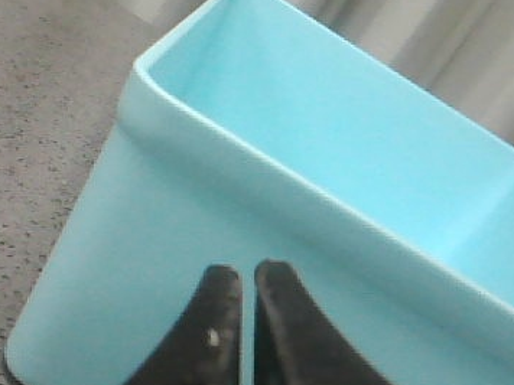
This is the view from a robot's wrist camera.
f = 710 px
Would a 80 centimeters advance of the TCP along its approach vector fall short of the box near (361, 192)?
Nope

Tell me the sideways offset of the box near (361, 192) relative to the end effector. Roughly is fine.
About 8 centimeters right, I think.

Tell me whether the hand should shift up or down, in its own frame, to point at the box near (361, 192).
It's down.

